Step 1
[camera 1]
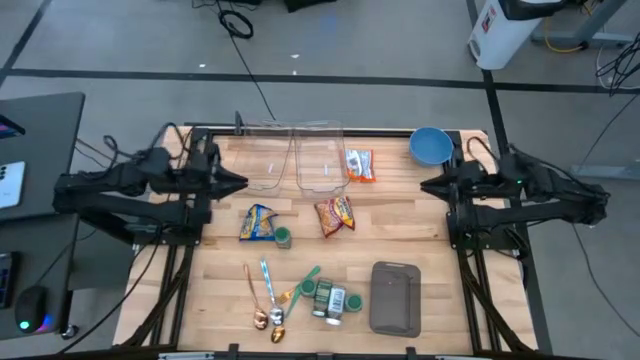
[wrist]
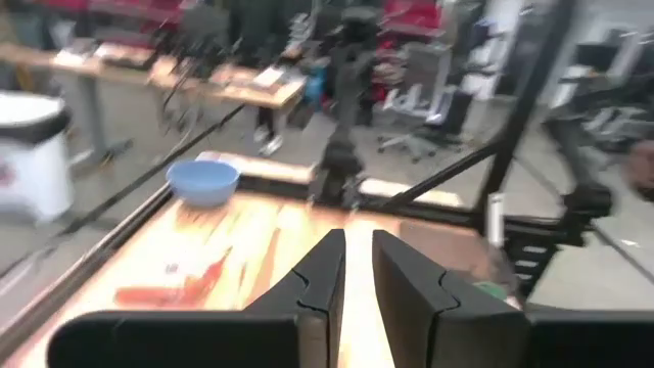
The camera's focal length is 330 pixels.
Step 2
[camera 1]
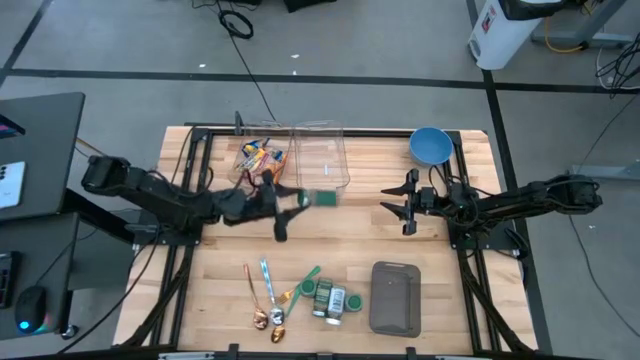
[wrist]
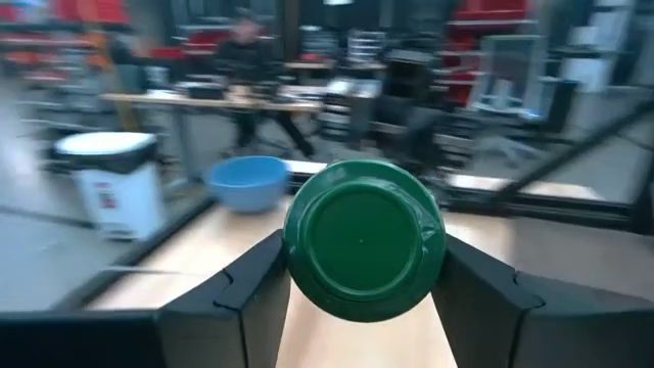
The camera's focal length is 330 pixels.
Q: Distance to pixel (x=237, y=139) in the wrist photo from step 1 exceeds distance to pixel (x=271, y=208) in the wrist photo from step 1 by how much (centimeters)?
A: about 238.6 cm
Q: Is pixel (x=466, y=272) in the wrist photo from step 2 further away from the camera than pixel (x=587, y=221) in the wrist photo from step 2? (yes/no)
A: no
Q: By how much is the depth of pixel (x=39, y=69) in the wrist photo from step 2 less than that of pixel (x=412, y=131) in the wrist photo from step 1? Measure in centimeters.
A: 141.4 cm
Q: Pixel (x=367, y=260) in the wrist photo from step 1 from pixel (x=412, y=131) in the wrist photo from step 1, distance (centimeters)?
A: about 343.6 cm
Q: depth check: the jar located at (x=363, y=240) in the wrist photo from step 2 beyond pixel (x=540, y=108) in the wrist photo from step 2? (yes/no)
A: no
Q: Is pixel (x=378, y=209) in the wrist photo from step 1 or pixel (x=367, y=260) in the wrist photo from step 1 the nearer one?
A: pixel (x=367, y=260) in the wrist photo from step 1
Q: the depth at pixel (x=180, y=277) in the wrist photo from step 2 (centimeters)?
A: about 44.0 cm
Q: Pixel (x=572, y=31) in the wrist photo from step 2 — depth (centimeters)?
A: about 295.7 cm
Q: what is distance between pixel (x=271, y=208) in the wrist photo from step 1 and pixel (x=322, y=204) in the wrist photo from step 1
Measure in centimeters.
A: about 12.2 cm
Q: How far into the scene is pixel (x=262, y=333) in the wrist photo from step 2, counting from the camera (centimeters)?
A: about 7.2 cm
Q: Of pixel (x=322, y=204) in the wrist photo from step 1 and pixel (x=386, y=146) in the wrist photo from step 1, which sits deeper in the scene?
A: pixel (x=386, y=146) in the wrist photo from step 1
